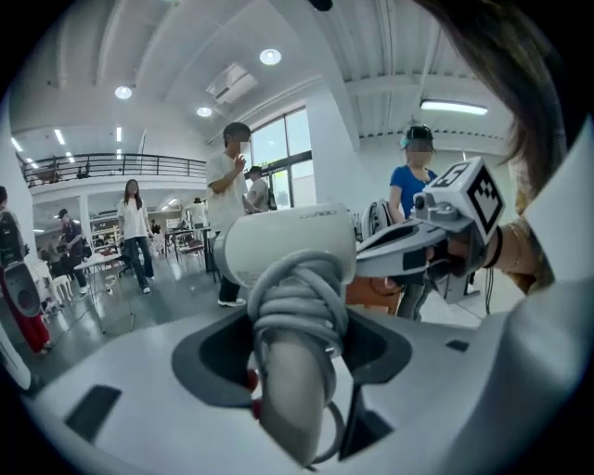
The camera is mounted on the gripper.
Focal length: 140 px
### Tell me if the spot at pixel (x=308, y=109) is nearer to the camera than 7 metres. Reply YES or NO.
YES.

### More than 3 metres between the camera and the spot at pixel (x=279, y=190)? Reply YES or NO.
YES.

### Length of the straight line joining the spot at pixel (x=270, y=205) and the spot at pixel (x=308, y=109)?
About 3.45 metres.

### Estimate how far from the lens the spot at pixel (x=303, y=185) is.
About 4.21 metres.

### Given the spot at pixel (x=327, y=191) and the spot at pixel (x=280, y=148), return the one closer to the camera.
The spot at pixel (x=327, y=191).

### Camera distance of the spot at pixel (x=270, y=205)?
About 2.10 metres.

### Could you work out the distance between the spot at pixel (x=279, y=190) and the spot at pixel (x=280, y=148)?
About 1.46 metres.

